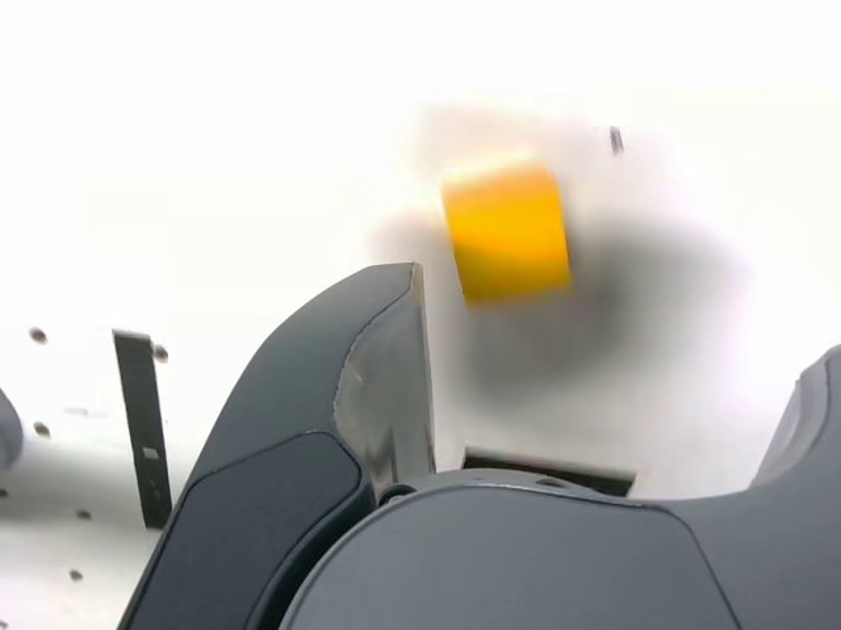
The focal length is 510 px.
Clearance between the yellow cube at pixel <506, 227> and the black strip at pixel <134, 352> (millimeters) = 165
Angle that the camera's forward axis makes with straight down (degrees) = 28
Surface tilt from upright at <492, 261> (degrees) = 86
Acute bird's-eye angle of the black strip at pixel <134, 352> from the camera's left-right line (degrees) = 82
